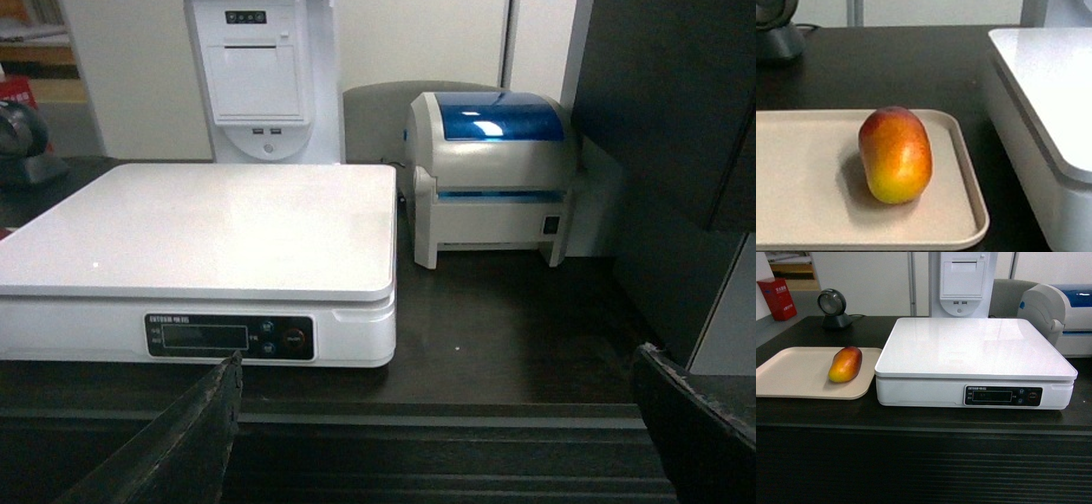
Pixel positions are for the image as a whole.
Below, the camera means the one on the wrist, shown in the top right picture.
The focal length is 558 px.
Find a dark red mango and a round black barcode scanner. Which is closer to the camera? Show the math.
Dark red mango: at (896, 157), depth ≈ 44.4 cm
Round black barcode scanner: at (763, 11), depth ≈ 72.6 cm
Comparison: 44.4 < 72.6
Closer to the camera: dark red mango
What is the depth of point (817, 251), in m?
0.423
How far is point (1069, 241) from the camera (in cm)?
37.7
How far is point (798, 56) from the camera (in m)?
0.761
